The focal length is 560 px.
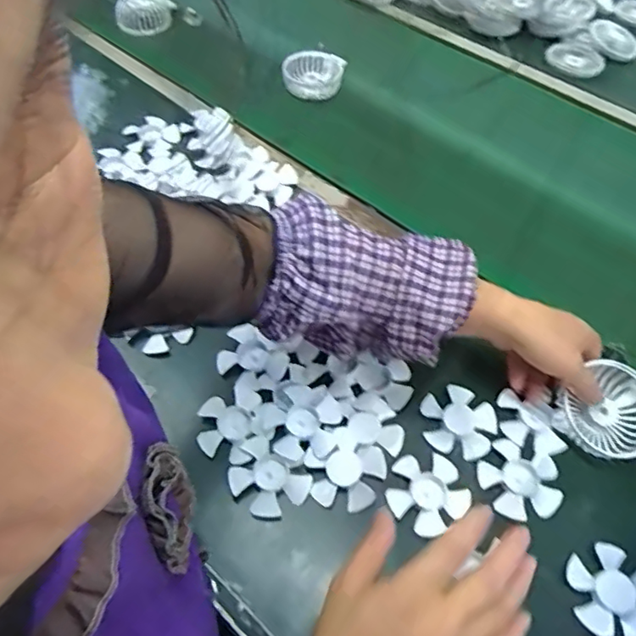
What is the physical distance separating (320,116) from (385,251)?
0.492m

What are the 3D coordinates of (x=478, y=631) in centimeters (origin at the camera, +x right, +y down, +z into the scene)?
(9.5, 18.5, 33.0)

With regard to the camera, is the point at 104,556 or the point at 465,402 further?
the point at 465,402

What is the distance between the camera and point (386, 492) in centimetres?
50.0

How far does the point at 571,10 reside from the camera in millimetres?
973

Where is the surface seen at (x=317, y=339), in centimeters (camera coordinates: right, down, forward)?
(0.0, 2.0, 51.5)

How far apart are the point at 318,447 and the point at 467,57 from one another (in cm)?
78.0

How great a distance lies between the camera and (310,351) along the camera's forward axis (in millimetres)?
595

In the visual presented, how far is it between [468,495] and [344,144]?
0.554m

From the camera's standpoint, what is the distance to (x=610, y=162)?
80.7 centimetres

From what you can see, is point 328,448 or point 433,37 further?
point 433,37

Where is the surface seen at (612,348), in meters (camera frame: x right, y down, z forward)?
(0.302, 0.031, 0.574)

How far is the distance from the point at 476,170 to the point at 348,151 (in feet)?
0.634

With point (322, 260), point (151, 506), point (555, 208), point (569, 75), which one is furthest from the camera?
point (569, 75)

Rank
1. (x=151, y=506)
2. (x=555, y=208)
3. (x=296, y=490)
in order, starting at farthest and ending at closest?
(x=555, y=208) > (x=296, y=490) > (x=151, y=506)

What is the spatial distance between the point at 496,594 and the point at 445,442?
0.635 feet

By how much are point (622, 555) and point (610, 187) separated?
499mm

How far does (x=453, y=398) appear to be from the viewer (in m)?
0.548

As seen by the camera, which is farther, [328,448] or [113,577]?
[328,448]

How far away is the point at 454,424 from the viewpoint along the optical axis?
21.06 inches

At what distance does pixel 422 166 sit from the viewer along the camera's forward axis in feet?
2.608

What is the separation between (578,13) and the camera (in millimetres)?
973

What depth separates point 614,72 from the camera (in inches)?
36.91
